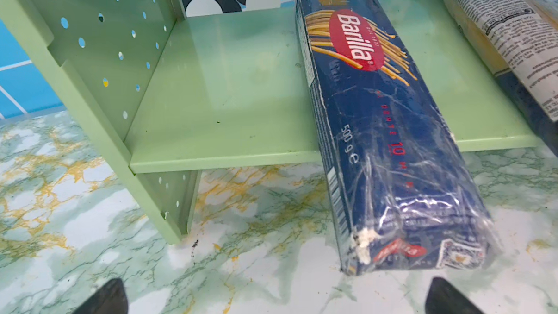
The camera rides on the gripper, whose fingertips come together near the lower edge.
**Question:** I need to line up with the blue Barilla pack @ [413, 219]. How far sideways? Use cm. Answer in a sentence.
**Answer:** The horizontal offset in the image from the tool tip to the blue Barilla pack @ [413, 219] is 6.1 cm to the right.

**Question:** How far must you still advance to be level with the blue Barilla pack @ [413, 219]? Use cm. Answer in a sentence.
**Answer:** Ignoring sideways offset, the blue Barilla pack @ [413, 219] is ahead of the fingertips along the gripper's pointing direction by 3.7 cm.

